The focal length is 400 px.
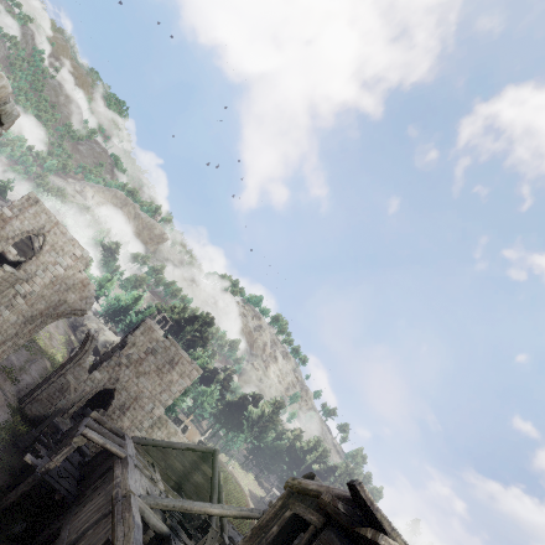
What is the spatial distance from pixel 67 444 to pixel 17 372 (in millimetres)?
14884

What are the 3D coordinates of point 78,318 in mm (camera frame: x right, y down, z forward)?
(-36472, 8861, 72124)

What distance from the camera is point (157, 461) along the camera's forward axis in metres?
23.6

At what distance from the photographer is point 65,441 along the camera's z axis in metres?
20.0

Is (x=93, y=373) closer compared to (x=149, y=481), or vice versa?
(x=149, y=481)

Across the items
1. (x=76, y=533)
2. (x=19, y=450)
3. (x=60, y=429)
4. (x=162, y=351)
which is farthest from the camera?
(x=162, y=351)

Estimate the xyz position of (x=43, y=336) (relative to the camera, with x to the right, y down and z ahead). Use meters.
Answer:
(-27.56, 7.76, 46.01)

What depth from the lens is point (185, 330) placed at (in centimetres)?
7318

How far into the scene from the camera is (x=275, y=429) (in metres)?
63.6

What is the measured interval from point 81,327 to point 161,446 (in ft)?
163

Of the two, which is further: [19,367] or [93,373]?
[19,367]

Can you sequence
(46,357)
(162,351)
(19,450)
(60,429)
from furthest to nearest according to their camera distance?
1. (46,357)
2. (162,351)
3. (60,429)
4. (19,450)

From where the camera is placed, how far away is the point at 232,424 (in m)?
66.2

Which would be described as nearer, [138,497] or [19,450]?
[138,497]

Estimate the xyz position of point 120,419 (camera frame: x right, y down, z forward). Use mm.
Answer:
(-11794, 11385, 29614)

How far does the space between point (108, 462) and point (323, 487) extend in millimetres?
15627

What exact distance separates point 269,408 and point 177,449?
1764 inches

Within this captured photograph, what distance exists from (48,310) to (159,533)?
19.8 metres

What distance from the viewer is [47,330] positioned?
49.8 m

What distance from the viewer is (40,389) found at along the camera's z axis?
2745 cm

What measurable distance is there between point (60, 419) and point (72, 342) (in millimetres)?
34268

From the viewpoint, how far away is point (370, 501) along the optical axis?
6389 mm

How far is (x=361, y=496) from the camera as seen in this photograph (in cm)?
642
